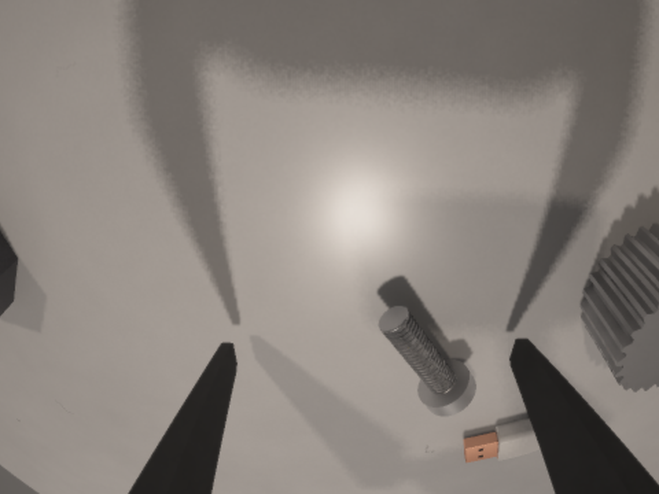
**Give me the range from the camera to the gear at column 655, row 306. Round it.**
Roughly 6 centimetres

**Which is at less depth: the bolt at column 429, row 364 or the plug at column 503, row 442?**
The bolt

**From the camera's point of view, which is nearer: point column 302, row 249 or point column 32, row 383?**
Point column 302, row 249

